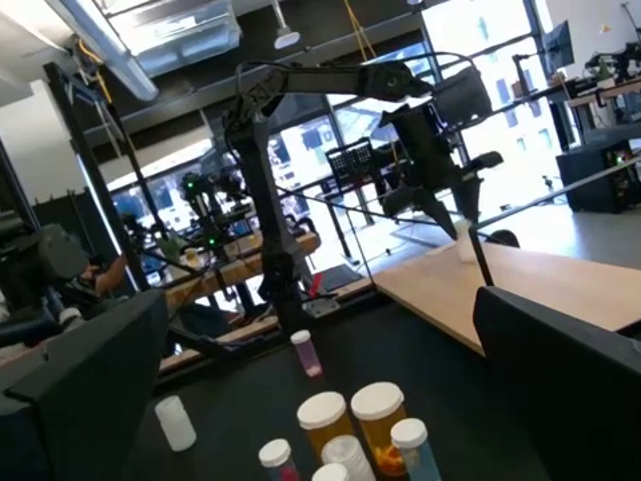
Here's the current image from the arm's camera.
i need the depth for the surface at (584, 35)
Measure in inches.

137.1

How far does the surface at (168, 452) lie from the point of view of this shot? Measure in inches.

21.1

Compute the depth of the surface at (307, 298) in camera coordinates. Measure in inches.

32.0

